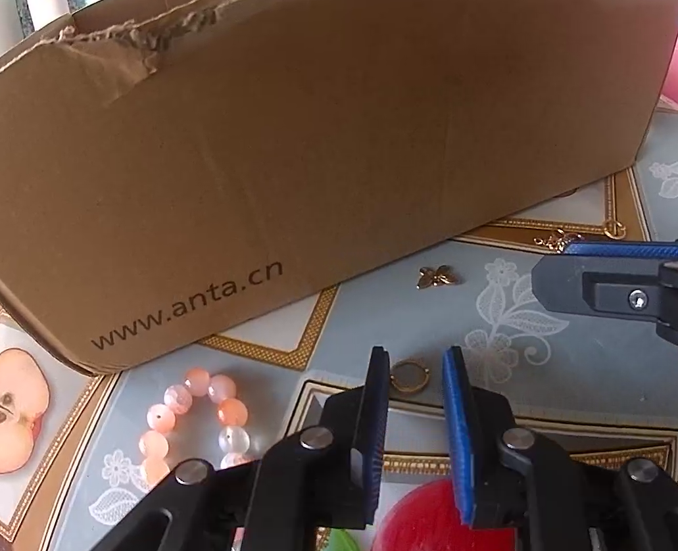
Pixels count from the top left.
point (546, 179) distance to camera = 155 millimetres
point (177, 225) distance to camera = 105 millimetres
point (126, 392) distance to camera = 133 millimetres
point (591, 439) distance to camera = 100 millimetres
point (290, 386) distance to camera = 129 millimetres
